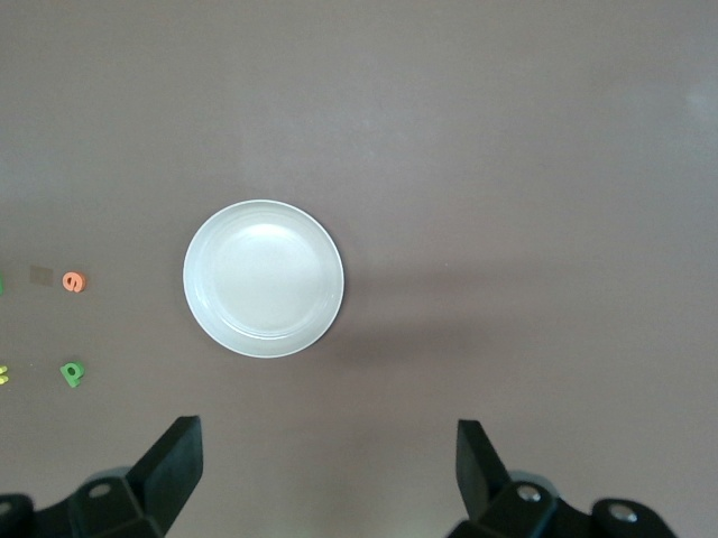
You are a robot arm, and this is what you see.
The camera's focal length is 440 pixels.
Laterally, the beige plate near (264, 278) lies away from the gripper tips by 11.0 centimeters to the left.
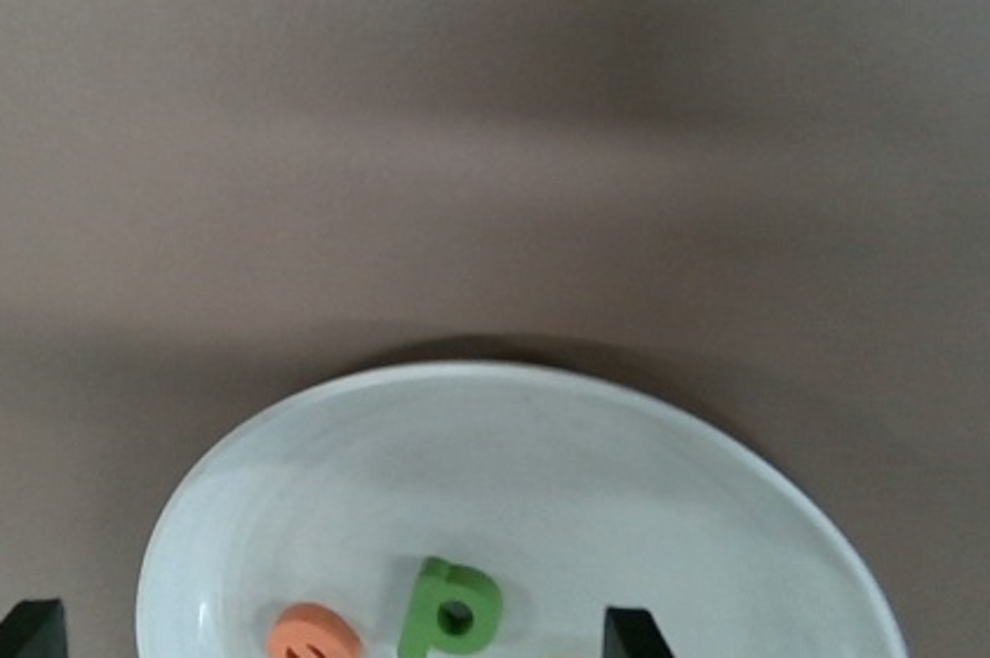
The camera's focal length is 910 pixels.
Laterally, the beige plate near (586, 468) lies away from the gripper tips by 5.7 centimeters to the right.
